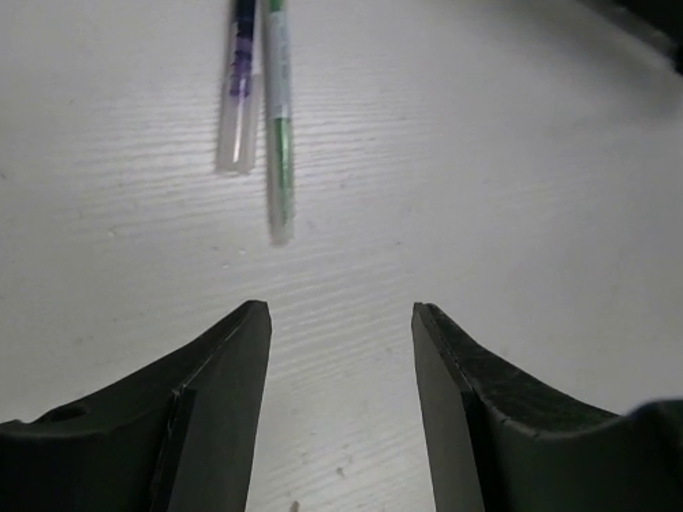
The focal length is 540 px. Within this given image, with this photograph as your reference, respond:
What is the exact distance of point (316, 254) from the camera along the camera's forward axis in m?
0.242

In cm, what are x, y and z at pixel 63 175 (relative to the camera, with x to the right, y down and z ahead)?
(-10.5, -3.1, 20.5)

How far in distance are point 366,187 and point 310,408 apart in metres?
0.104

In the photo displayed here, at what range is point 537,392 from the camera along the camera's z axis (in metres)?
0.082

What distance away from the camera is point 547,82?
0.307 metres

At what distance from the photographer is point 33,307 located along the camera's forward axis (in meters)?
0.197

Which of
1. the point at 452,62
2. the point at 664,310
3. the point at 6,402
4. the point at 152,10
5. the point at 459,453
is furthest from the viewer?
the point at 664,310

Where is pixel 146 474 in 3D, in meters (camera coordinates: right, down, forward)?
(-0.024, 0.027, 0.067)

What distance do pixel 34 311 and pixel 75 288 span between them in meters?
0.016

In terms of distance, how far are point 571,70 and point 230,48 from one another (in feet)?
0.675

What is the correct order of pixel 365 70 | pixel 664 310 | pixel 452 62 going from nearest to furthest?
1. pixel 365 70
2. pixel 452 62
3. pixel 664 310

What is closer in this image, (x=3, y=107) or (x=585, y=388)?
(x=3, y=107)

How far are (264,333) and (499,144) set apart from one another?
0.196 meters

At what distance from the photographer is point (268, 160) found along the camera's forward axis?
0.237 m

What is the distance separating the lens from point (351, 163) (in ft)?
0.829

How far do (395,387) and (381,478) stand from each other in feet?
0.136

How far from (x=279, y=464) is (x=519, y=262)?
0.528 ft

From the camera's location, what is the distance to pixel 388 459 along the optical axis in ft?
0.806

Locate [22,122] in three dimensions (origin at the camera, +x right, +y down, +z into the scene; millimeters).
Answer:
(-119, -50, 201)

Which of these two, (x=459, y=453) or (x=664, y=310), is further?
(x=664, y=310)

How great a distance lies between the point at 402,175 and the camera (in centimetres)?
26.3

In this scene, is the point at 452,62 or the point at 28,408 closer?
the point at 28,408

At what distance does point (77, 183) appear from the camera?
0.677ft
